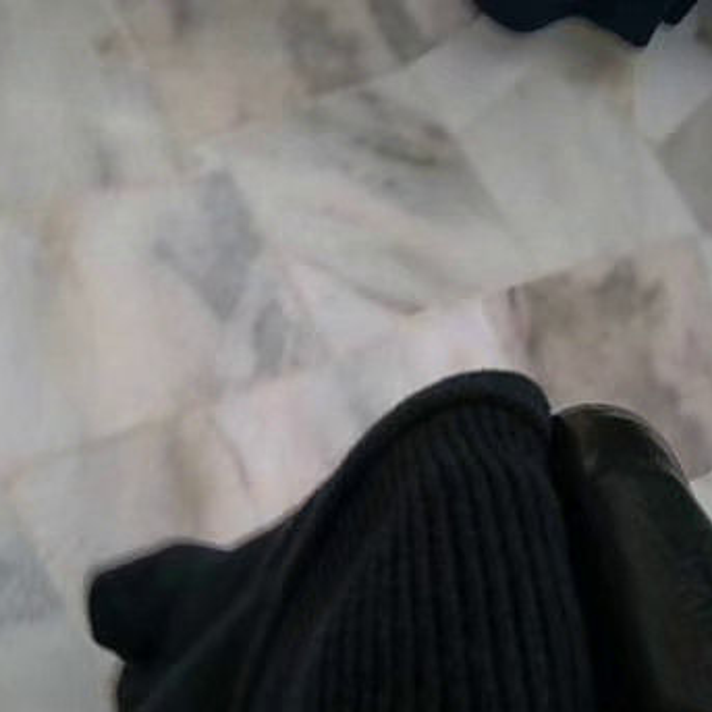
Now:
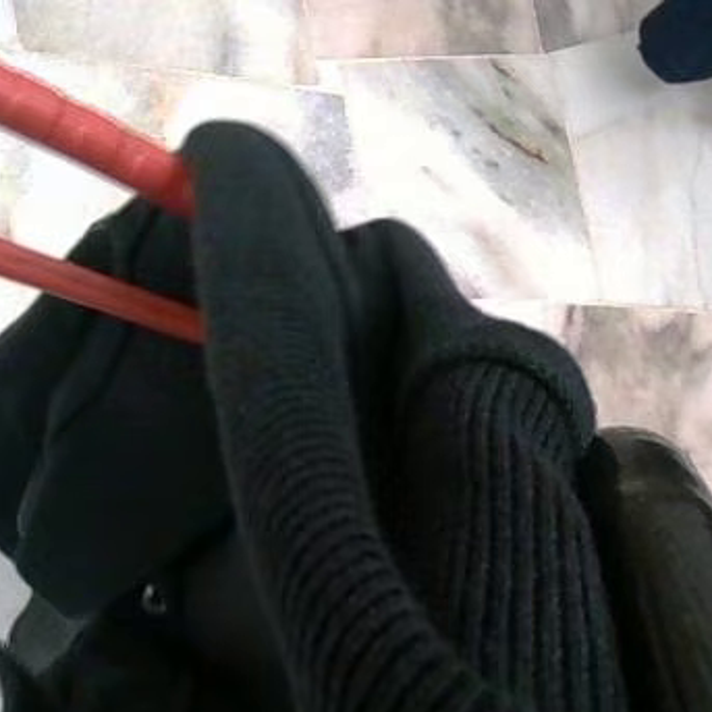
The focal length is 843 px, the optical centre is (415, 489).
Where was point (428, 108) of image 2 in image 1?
[312, 153]
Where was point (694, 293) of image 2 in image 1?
[624, 238]
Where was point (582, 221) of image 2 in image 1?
[493, 207]
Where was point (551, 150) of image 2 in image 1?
[441, 152]
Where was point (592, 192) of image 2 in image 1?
[493, 177]
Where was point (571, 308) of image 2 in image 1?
[512, 290]
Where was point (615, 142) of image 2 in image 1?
[499, 124]
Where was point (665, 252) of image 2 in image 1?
[583, 209]
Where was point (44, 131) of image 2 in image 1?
moved
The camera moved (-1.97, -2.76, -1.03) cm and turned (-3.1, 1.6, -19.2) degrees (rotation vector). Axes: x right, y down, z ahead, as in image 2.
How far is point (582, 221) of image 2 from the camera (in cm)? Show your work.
Same point in image 1: (493, 207)
Lens distortion: small
With the camera's turn undone = (493, 207) rotated by (3.1, -1.6, 19.2) degrees = (568, 196)
Parallax in y = 196 - 221 = -25 px
Pixels from centre = 196 - 489 = -293 px
Depth = (focal length · move down - pixels from centre · move ahead) / parallax = (843 · (-2.76) - (-293) · (-1.03)) / (-25) = (-2326.68 - 301.79) / (-25) = -2628.47 / (-25) = 105.1 cm
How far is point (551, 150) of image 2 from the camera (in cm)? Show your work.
Same point in image 1: (441, 152)
Lens distortion: small
With the camera's turn undone = (441, 152) rotated by (3.1, -1.6, 19.2) degrees = (537, 124)
Parallax in y = 124 - 150 = -26 px
Pixels from centre = 124 - 489 = -365 px
Depth = (focal length · move down - pixels from centre · move ahead) / parallax = (843 · (-2.76) - (-365) · (-1.03)) / (-26) = (-2326.68 - 375.95) / (-26) = -2702.63 / (-26) = 103.9 cm
